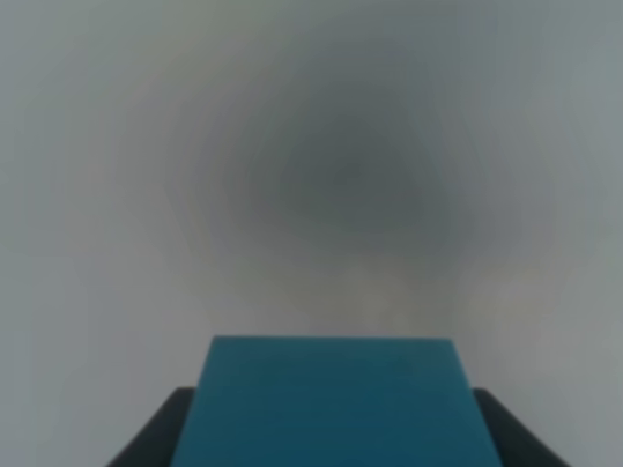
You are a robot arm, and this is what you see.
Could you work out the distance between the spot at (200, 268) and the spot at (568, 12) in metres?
Close to 0.184 m.
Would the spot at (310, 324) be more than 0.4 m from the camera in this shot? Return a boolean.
false
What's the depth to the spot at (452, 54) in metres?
0.286 m or so.
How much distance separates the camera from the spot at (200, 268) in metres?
It's 0.310 m away.
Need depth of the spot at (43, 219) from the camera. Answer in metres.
Maybe 0.317 m.
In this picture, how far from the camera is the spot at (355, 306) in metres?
About 0.301 m.
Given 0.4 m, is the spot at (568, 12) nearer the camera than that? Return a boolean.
true
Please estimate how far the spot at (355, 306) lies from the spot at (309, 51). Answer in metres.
About 0.110 m apart.
